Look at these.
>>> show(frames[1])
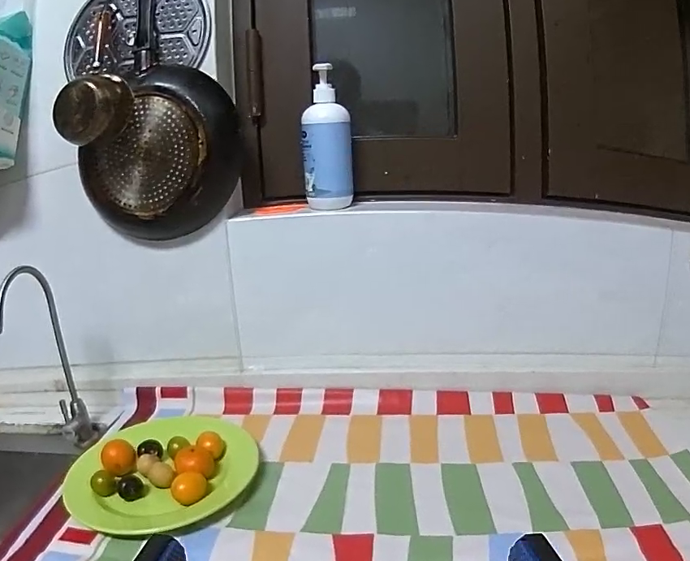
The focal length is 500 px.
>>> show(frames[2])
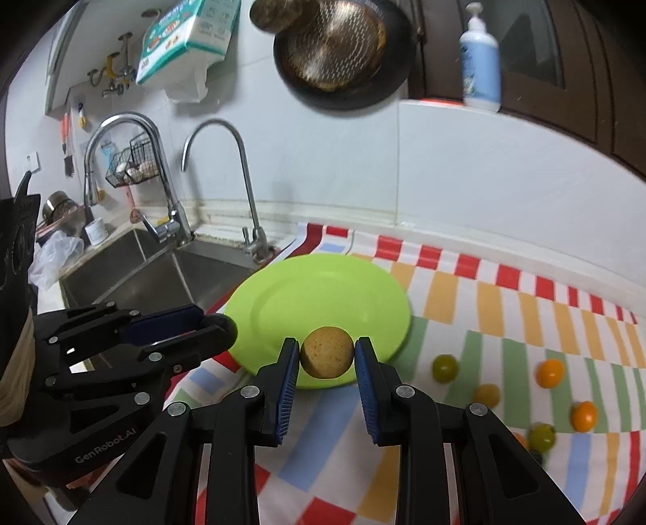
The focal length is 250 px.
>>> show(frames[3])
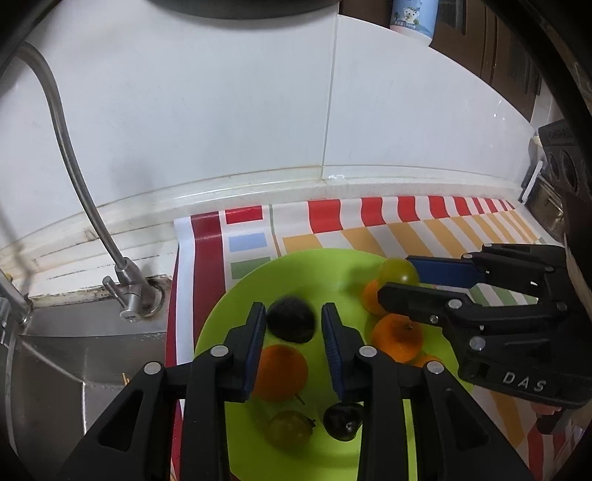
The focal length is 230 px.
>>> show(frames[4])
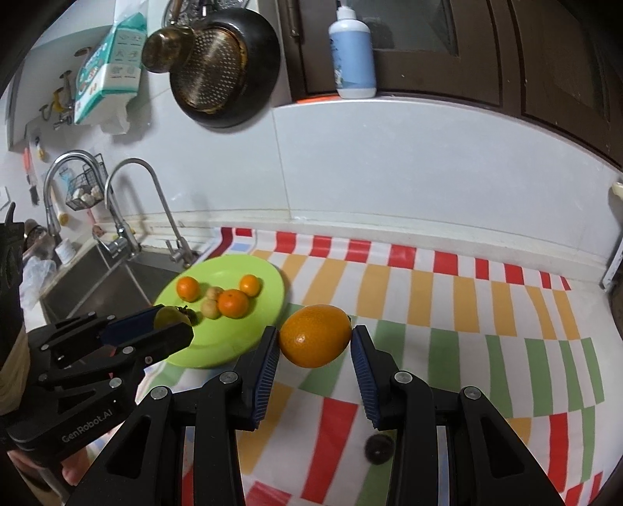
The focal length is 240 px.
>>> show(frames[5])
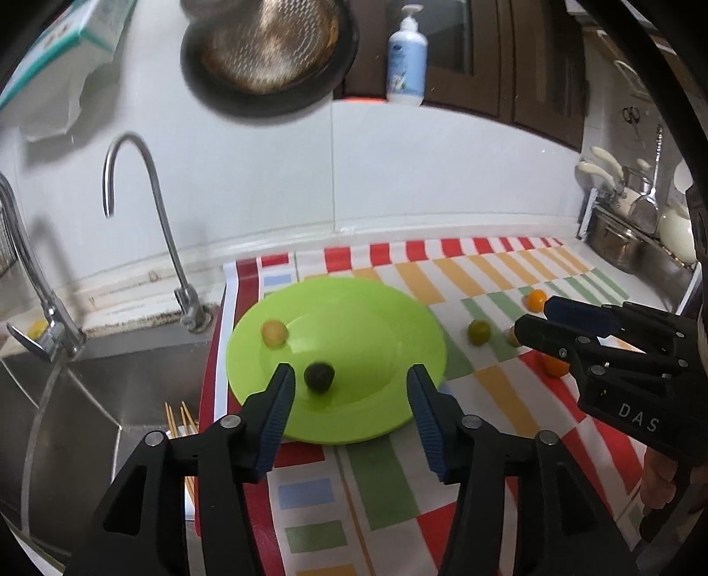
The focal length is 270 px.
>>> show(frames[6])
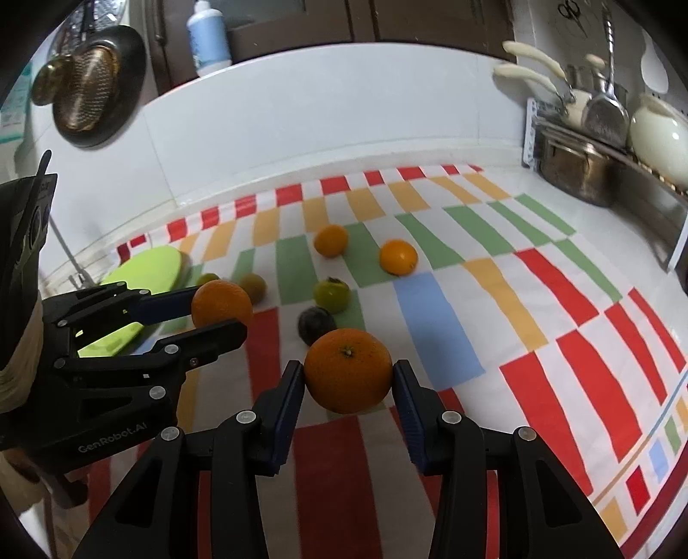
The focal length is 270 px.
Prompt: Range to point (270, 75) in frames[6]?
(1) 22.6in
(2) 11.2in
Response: 2

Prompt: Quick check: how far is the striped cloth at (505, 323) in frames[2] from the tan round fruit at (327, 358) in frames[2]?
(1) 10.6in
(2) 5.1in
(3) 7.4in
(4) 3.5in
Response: 1

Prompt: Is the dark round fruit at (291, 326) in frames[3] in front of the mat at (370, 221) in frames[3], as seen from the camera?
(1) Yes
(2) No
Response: 1

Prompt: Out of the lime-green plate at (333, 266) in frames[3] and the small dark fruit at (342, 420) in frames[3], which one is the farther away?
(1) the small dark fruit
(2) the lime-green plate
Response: 2

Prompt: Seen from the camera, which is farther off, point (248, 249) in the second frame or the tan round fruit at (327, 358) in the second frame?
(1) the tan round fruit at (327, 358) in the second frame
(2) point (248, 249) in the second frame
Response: 2

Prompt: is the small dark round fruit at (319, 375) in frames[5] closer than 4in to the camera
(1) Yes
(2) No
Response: 2

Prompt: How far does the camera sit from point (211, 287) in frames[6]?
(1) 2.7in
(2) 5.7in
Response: 2

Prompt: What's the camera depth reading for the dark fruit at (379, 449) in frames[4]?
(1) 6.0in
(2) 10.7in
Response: 1

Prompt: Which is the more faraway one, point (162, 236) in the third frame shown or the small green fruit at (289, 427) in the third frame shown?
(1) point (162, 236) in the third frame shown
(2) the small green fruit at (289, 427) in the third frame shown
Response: 1

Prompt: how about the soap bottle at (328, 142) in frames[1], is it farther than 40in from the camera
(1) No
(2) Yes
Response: 1

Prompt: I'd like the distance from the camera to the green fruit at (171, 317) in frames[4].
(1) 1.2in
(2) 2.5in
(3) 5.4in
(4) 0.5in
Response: 3

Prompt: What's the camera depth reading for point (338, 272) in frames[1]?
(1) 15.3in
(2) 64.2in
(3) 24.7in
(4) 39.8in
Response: 3

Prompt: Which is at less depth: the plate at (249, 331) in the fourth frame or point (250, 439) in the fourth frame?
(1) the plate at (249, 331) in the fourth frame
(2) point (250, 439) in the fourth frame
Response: 2

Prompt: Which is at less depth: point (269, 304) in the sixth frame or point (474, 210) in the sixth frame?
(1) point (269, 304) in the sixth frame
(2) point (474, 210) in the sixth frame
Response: 1

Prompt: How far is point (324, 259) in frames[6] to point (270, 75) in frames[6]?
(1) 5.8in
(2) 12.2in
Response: 2

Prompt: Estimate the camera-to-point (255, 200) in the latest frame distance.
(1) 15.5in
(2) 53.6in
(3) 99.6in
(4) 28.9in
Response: 1

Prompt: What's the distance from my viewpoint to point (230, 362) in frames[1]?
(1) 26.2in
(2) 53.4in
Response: 1

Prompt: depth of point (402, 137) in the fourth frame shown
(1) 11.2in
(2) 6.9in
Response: 1

